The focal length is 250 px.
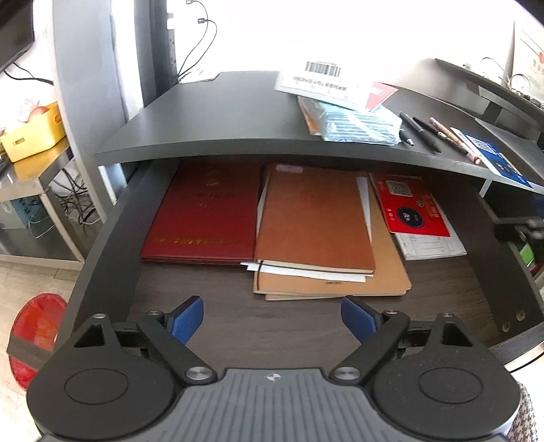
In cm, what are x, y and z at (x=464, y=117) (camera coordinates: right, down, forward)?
(48.2, -30.9, 44.6)

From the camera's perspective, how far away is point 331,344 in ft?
0.817

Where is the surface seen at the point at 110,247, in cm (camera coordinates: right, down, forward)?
(-17.4, 0.8, 23.0)

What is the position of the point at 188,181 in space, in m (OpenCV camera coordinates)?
(-0.144, -0.097, 0.400)

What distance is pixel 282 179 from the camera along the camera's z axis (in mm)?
403

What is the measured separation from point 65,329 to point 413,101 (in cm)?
68.7

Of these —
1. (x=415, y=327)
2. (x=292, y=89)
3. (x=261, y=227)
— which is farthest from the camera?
(x=261, y=227)

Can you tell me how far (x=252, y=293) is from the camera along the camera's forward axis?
0.954 ft

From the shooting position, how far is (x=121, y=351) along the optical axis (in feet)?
0.207

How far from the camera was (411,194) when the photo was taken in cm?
42.0

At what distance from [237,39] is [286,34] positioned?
0.119 meters

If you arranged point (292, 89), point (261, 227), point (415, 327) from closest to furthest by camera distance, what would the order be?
point (415, 327)
point (292, 89)
point (261, 227)

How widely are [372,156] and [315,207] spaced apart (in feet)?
0.404

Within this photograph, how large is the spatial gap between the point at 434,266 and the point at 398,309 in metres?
0.107

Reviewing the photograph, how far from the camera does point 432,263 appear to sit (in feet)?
1.065

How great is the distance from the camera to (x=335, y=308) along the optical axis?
280 mm

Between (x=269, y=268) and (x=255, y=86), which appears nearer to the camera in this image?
(x=269, y=268)

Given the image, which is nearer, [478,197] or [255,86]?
[478,197]

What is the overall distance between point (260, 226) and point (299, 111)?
166 mm

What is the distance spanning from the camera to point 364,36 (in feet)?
1.494

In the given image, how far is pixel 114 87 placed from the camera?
385mm

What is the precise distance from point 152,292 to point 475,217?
477 millimetres

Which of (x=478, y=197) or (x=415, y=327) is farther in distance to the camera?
(x=478, y=197)
